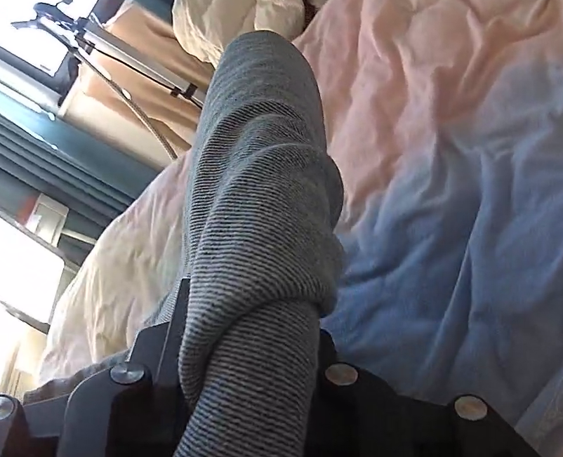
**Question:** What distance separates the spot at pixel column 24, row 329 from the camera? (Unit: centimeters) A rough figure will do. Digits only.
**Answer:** 126

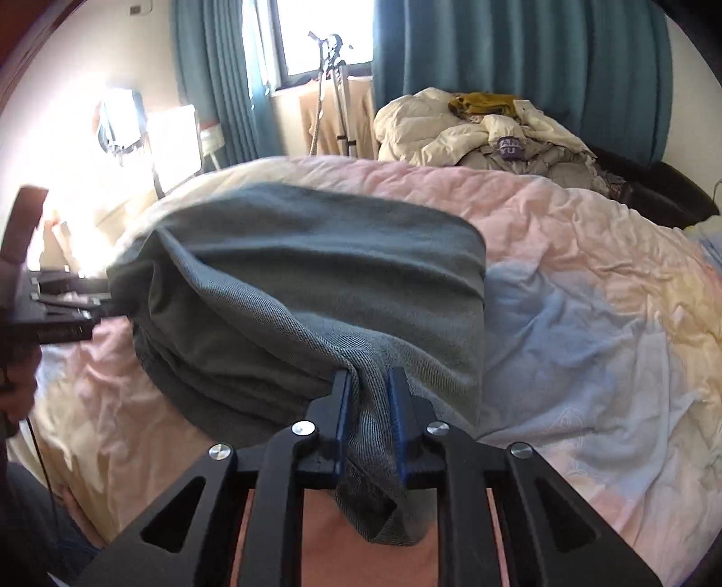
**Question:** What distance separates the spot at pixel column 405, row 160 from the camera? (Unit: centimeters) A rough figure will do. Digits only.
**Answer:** 84

